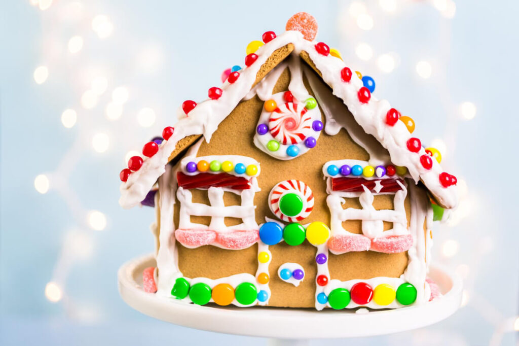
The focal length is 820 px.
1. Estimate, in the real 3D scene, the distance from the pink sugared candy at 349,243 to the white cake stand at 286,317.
About 6 cm
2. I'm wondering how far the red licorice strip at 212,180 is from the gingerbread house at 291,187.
About 5 cm
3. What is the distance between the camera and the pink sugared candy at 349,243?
About 46 cm
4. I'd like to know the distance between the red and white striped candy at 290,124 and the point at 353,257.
About 9 cm
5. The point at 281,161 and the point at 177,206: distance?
About 7 cm
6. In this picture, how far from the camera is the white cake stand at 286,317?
About 43 cm
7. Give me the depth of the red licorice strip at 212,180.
About 47 cm
